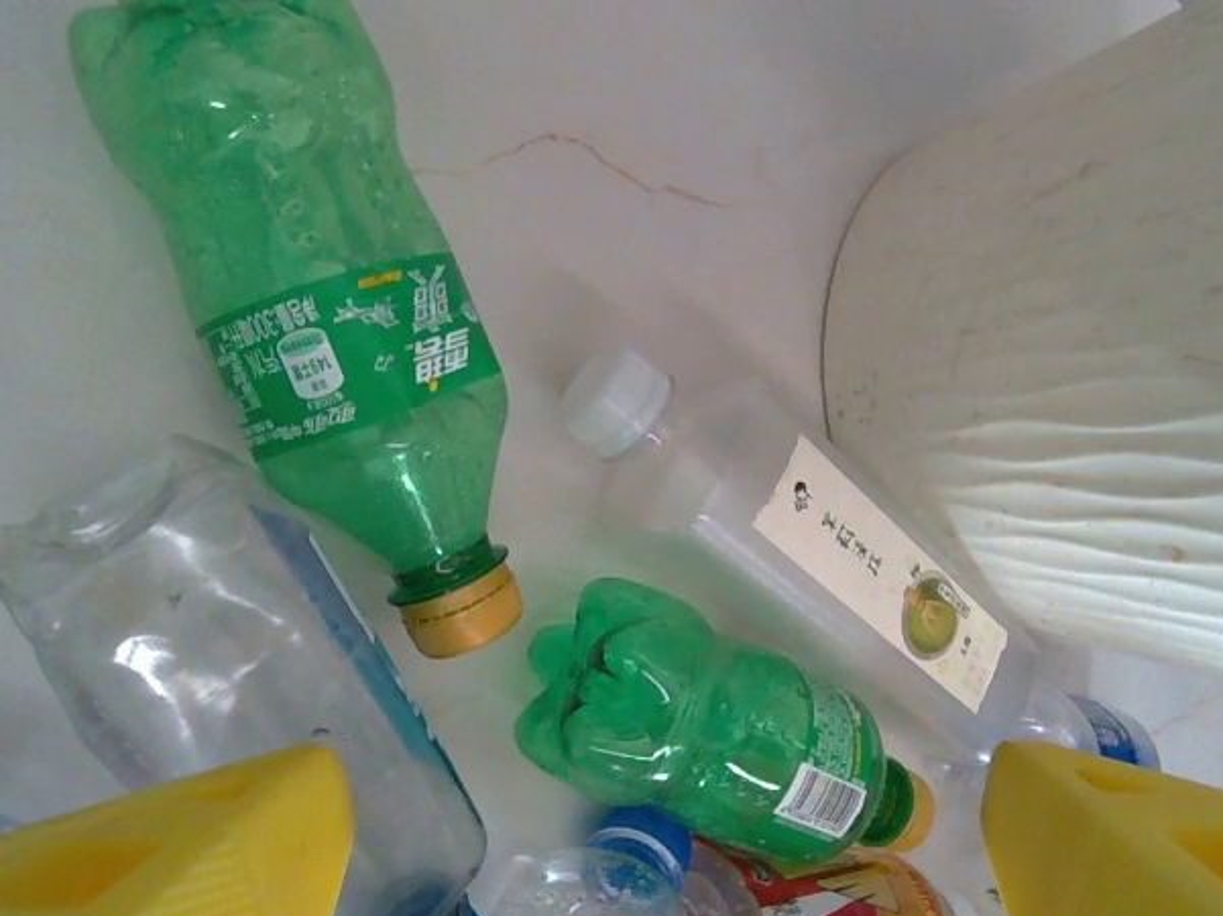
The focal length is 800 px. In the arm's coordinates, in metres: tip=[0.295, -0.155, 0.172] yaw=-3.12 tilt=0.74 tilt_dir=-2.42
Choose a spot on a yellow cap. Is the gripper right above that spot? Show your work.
Yellow cap: at (454, 621)
Spot straight below the gripper: (402, 646)
Offset right in the picture ≈ 0.016 m
Offset up in the picture ≈ 0.003 m
Picture right, in the arm's axes = (cos(yaw), sin(yaw)) = (cos(-3.12), sin(-3.12)) = (-1.000, -0.022)
Picture up, in the arm's axes = (-sin(yaw), cos(yaw)) = (0.022, -1.000)
Move = offset right × picture right + offset up × picture up = 0.016 × (-1.000, -0.022) + 0.003 × (0.022, -1.000) = (-0.016, -0.003) m
Target = tip + move = (0.295, -0.155) + (-0.016, -0.003) = (0.279, -0.158) m
Distance to move = √((-0.016)² + (-0.003)²) = 0.016 m
Lined up (within 0.02 m)? 0.016 < 0.02, so yes
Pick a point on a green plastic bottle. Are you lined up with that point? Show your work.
Green plastic bottle: at (247, 110)
Spot straight below the gripper: (402, 646)
Offset right in the picture ≈ -0.031 m
Offset up in the picture ≈ 0.114 m
Picture right, in the arm's axes = (cos(yaw), sin(yaw)) = (cos(-3.12), sin(-3.12)) = (-1.000, -0.022)
Picture up, in the arm's axes = (-sin(yaw), cos(yaw)) = (0.022, -1.000)
Move = offset right × picture right + offset up × picture up = -0.031 × (-1.000, -0.022) + 0.114 × (0.022, -1.000) = (0.034, -0.113) m
Target = tip + move = (0.295, -0.155) + (0.034, -0.113) = (0.329, -0.268) m
Distance to move = √(0.034² + (-0.113)²) = 0.118 m
Lined up (within 0.02 m)? 0.118 ≥ 0.02, so no
